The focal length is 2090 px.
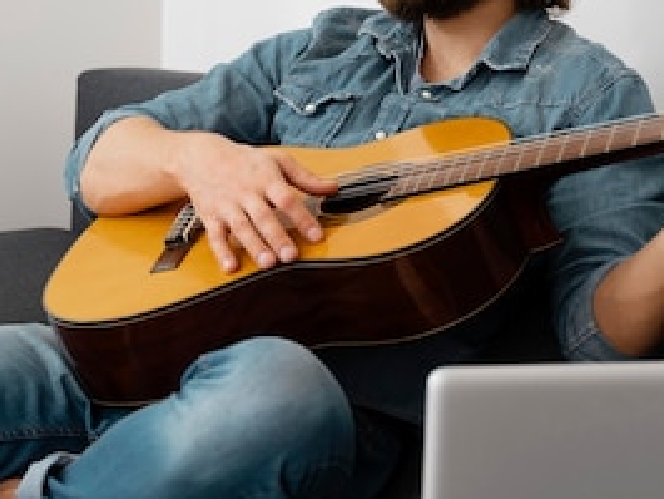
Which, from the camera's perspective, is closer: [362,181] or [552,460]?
[552,460]

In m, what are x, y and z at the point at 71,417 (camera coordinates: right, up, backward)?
(-0.28, -0.18, -2.28)

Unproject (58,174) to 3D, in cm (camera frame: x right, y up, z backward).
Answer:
(-49, 13, -370)

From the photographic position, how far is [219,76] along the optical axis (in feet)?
8.79

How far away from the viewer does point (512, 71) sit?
246 cm

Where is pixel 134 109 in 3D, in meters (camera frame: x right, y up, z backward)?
(-0.25, 0.18, -2.65)

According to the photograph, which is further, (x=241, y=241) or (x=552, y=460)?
(x=241, y=241)

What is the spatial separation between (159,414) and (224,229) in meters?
0.24

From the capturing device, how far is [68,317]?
2196 millimetres

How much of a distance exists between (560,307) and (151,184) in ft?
1.61

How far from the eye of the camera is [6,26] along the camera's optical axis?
358 cm

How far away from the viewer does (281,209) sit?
2194mm

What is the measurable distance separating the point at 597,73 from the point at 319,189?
37 cm

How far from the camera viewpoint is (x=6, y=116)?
3.61 m

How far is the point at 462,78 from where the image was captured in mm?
2484

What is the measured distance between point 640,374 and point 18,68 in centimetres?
218

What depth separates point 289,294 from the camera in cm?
217

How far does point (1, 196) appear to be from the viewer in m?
3.62

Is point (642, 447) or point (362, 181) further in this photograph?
point (362, 181)

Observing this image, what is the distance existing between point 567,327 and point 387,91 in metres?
0.43

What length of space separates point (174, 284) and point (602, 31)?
961 mm
